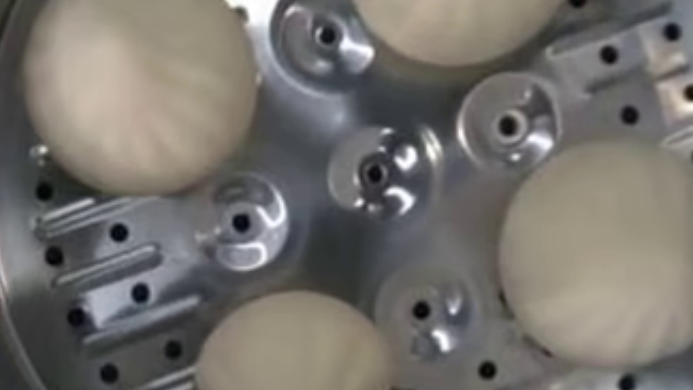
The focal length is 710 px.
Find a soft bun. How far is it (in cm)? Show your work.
Position in the image: (295, 384)
Edges: (197, 381), (391, 381)
Size in the image = 391 - 197 = 194 px
Physical size ~ 6.4 cm
Distance from the camera = focal length * physical size / size in the image = 710 * 6.4 / 194 = 23.4 cm
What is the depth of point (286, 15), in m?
0.24
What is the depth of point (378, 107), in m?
0.24
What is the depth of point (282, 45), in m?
0.24
